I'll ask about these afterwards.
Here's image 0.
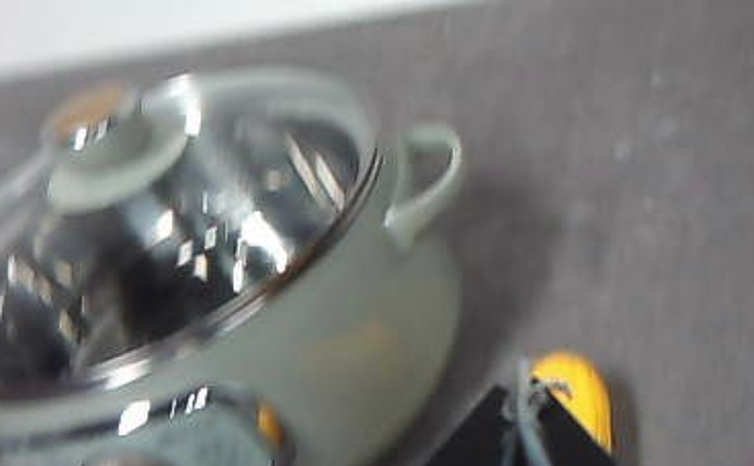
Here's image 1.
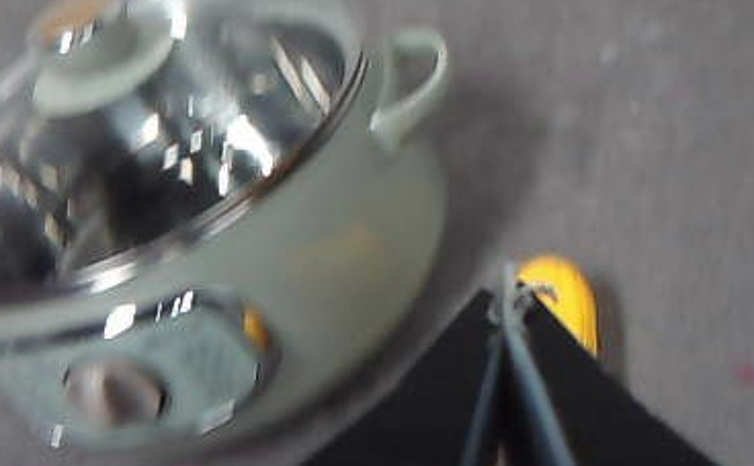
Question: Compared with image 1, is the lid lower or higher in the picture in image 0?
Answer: lower

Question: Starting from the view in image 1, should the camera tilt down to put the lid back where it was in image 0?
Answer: no

